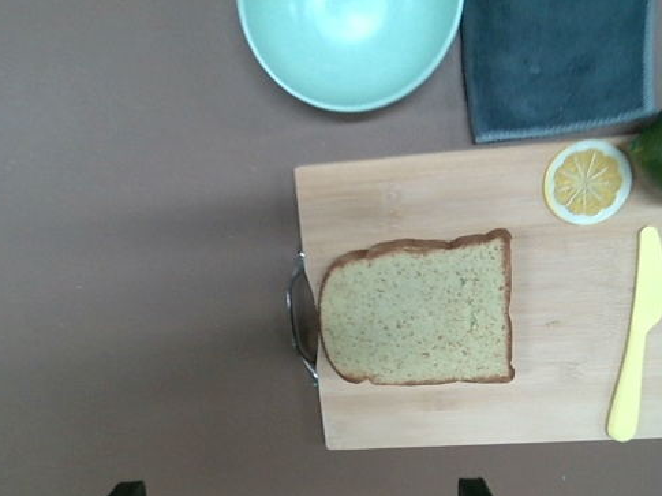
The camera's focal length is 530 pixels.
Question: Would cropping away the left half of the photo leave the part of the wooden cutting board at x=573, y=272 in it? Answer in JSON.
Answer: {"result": "yes"}

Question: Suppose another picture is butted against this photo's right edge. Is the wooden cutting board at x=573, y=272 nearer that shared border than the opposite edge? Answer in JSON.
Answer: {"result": "yes"}

